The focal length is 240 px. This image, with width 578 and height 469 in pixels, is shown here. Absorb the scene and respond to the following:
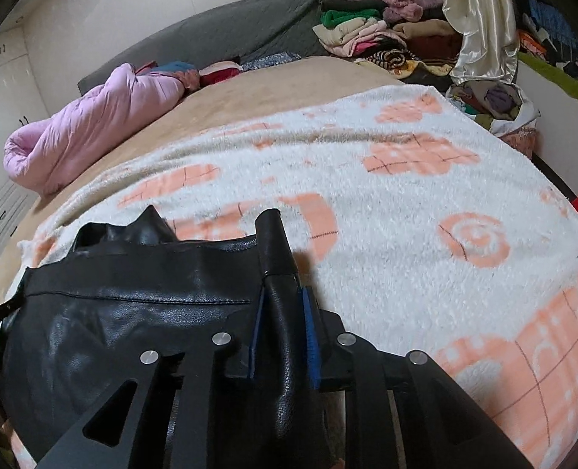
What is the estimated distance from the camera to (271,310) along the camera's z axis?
0.10m

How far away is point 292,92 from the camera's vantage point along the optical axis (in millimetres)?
532

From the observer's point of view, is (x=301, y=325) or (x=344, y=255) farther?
(x=344, y=255)

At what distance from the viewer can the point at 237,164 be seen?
0.28 metres

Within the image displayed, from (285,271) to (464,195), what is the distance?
0.586 ft

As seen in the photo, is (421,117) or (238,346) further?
(421,117)

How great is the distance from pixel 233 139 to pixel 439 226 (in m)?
0.30

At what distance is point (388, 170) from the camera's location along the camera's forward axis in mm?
215

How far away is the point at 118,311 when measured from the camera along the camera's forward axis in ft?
0.40

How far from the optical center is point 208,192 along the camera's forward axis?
0.25 meters

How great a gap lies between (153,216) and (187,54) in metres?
1.76

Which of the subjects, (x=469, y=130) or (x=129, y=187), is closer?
(x=469, y=130)

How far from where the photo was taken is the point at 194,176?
28.8 centimetres

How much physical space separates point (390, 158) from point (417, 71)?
121.7 cm

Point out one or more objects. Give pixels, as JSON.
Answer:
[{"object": "cream curtain", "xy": [480, 32]}, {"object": "grey headboard cushion", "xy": [228, 32]}]

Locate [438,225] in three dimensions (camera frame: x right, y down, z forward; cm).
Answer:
(11.6, -0.8, 15.7)

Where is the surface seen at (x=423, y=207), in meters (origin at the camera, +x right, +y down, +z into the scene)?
(0.112, -0.023, 0.173)

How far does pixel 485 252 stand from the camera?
5.08 inches
